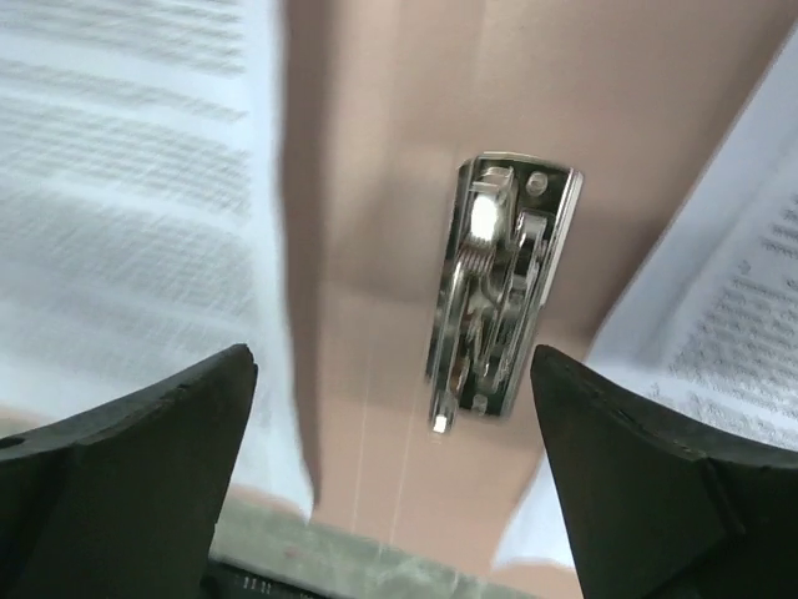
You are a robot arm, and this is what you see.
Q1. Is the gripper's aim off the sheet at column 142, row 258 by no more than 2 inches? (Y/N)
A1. N

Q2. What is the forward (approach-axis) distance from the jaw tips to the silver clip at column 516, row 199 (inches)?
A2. Around 1.3 inches to go.

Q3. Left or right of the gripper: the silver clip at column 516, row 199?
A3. My answer: right.

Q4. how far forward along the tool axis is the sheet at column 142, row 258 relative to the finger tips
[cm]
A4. 5.4 centimeters or so.

